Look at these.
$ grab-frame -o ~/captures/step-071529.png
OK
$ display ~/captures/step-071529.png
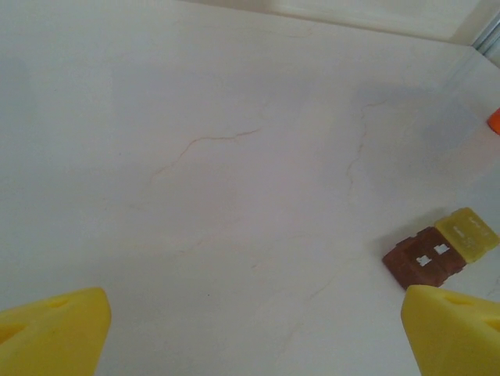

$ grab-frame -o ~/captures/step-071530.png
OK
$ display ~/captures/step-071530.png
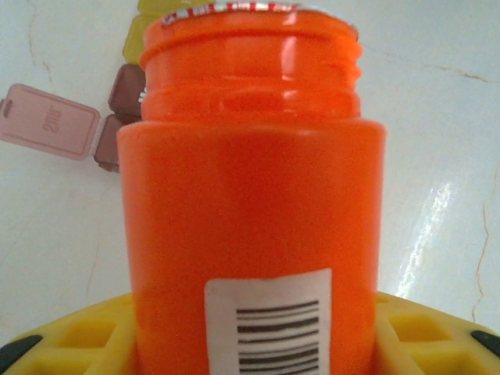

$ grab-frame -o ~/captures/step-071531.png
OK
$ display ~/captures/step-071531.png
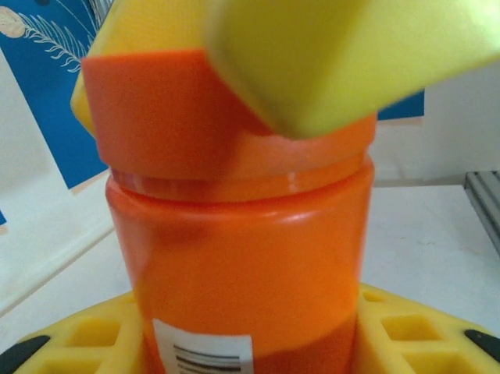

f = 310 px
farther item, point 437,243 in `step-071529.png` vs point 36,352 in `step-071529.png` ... point 437,243 in `step-071529.png`
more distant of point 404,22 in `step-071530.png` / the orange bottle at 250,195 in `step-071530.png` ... point 404,22 in `step-071530.png`
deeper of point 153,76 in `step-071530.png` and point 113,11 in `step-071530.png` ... point 113,11 in `step-071530.png`
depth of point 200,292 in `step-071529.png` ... 19.9 centimetres
